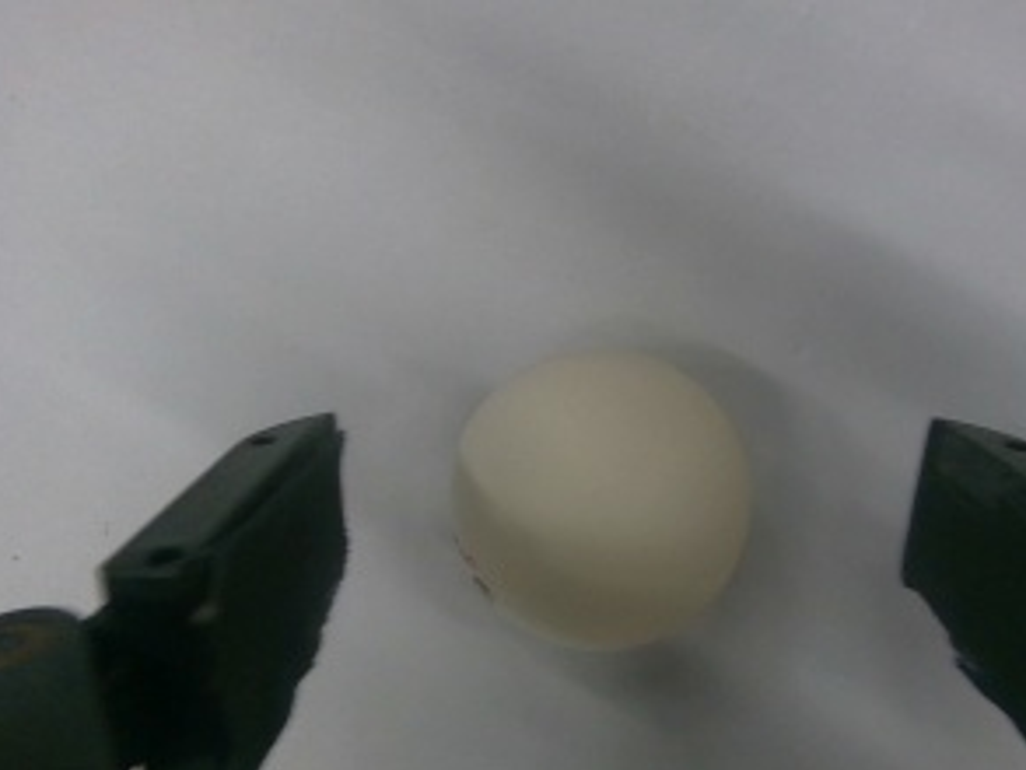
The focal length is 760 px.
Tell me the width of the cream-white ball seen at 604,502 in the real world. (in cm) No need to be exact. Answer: 4 centimetres
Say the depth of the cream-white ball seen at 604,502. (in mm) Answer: 89 millimetres
